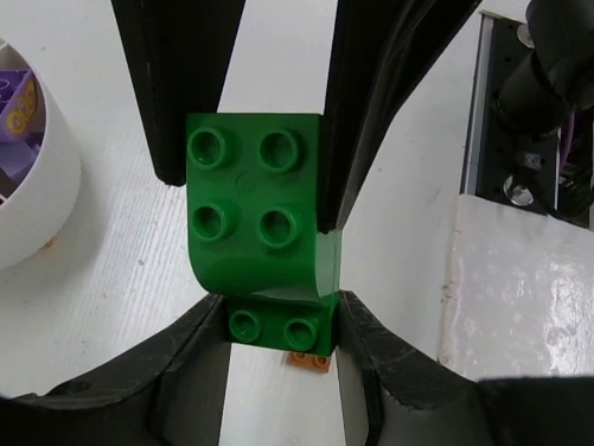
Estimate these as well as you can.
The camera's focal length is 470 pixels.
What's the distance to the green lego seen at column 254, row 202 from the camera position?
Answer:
10.3 centimetres
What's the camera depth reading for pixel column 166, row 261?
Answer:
35.0 centimetres
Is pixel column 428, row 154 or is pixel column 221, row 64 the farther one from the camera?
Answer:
pixel column 428, row 154
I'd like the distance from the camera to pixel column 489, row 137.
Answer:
42.4 centimetres
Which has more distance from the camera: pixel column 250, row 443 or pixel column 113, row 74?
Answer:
pixel column 113, row 74
